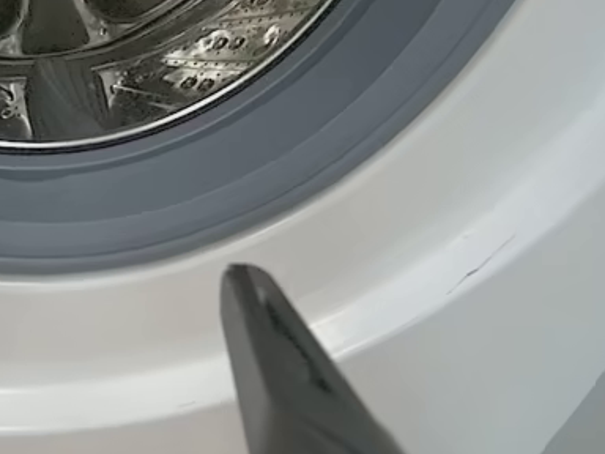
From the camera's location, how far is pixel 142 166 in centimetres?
29.4

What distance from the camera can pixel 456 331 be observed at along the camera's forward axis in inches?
14.36

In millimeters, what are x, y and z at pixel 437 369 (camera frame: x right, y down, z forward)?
(56, 62, 379)

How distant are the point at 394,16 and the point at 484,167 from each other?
76 mm

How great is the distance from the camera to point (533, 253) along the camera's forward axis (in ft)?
1.131

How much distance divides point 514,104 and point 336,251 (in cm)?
8.5

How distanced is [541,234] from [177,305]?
0.473 feet

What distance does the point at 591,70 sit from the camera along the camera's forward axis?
30.8cm

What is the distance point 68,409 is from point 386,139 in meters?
0.169

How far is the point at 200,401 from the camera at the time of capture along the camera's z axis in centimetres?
33.9

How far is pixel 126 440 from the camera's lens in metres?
0.341

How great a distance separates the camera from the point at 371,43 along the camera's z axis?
0.283 m

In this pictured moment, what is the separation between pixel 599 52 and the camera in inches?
11.95

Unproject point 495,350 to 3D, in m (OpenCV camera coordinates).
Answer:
(0.081, 0.054, 0.383)

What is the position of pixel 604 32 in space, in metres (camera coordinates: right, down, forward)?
(0.102, -0.068, 0.299)

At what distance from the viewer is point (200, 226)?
293 mm
